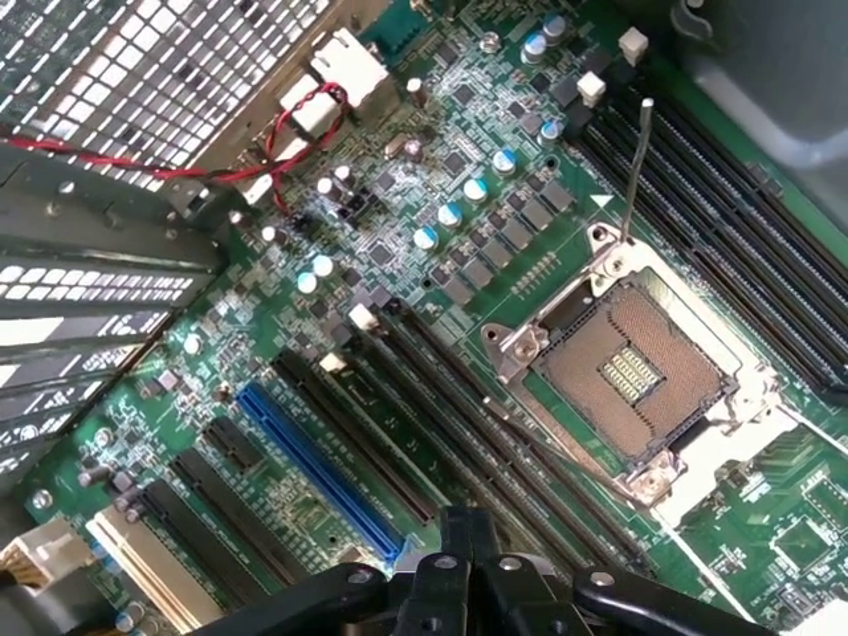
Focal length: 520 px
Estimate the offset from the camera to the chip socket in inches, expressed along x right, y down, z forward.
3.1, 0.6, 7.9
